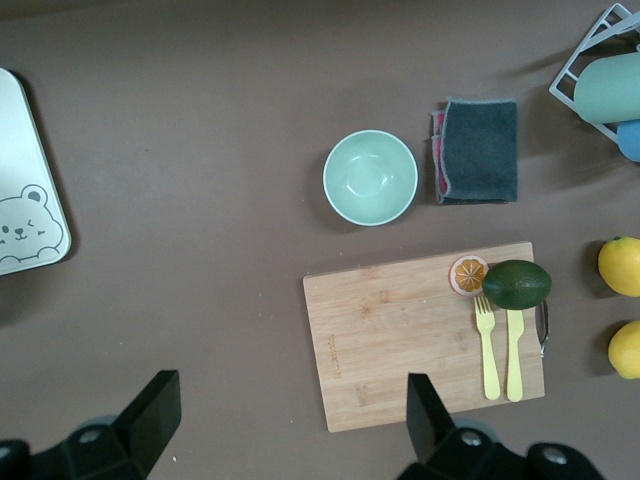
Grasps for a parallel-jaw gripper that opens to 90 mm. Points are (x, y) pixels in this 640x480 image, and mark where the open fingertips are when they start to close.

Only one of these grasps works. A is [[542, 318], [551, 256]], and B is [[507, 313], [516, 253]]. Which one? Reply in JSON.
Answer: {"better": "B", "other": "slips"}

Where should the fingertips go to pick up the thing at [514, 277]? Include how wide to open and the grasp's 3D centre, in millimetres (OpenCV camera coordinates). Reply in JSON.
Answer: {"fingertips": [[510, 314], [515, 252]], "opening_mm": 86, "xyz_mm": [256, 56, 518]}

